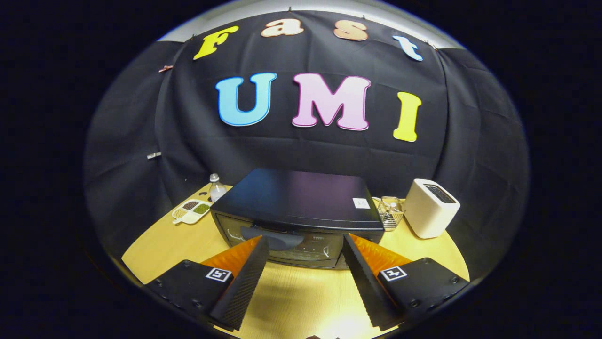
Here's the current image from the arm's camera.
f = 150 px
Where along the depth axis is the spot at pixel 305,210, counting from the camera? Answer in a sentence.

The depth of the spot at pixel 305,210 is 263 millimetres.

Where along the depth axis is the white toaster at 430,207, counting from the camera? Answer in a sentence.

The depth of the white toaster at 430,207 is 345 millimetres.

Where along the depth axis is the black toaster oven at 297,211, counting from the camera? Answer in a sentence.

The depth of the black toaster oven at 297,211 is 258 millimetres.

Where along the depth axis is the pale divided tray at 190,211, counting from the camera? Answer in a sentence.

The depth of the pale divided tray at 190,211 is 450 millimetres.

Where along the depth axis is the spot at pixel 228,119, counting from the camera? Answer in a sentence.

The depth of the spot at pixel 228,119 is 697 millimetres.

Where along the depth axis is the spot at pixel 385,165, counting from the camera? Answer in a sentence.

The depth of the spot at pixel 385,165 is 756 millimetres.

